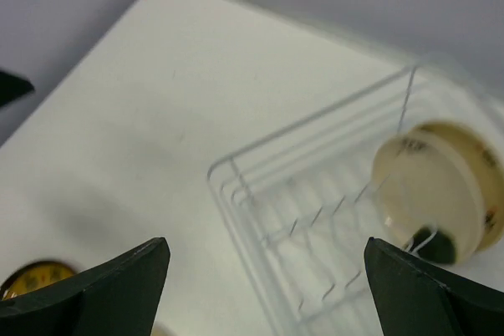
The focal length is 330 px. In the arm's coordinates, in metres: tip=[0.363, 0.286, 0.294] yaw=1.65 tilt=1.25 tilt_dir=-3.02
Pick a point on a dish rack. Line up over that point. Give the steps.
Dish rack: pixel (292, 192)
Spot straight below the gripper: (298, 303)
Error right in the image: about -0.002 m
Error up in the image: about 0.151 m
Image right, in the arm's axes = (cos(yaw), sin(yaw)) = (cos(1.65), sin(1.65)) = (-0.079, 0.997)
Image up, in the arm's axes = (-sin(yaw), cos(yaw)) = (-0.997, -0.079)
Move = error right * image right + error up * image up = -0.002 * (-0.079, 0.997) + 0.151 * (-0.997, -0.079) = (-0.150, -0.014) m
Target = tip + move = (0.363, 0.286) + (-0.150, -0.014) = (0.213, 0.272) m
Distance to move = sqrt((-0.150)^2 + (-0.014)^2) = 0.151 m
Lined up to begin with (within 0.02 m)? 0.151 >= 0.02, so no
